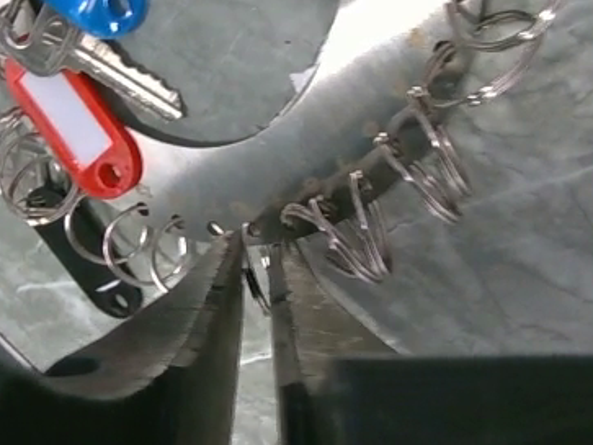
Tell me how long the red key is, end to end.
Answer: I make the red key about 1.5 inches.
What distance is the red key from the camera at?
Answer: 6.7 inches from the camera.
